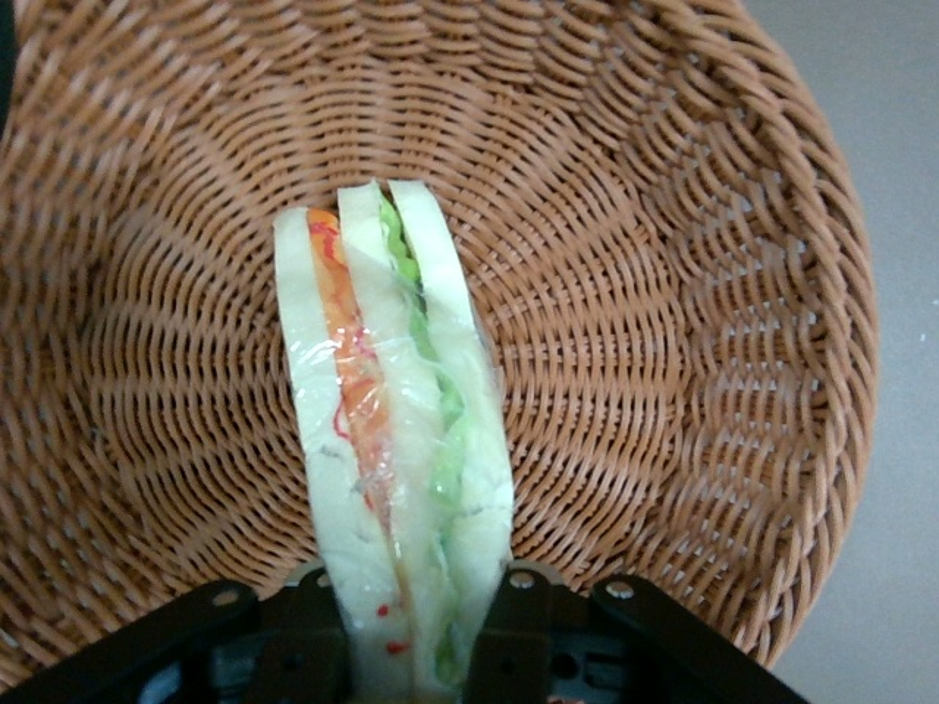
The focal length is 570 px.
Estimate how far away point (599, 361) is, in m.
0.202
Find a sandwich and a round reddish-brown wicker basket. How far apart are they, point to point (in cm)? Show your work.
Sandwich: pixel (396, 396), depth ≈ 12.1 cm
Round reddish-brown wicker basket: pixel (631, 162), depth ≈ 19.2 cm
Offset in the image plane ≈ 10.2 cm
Depth offset = 19.2 − 12.1 = 7.1 cm
Distance = √(offset in the image plane² + depth offset²) = √(10.2² + 7.1²) = 12.4 cm
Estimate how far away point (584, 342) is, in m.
0.201
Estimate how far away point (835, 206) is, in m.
0.155
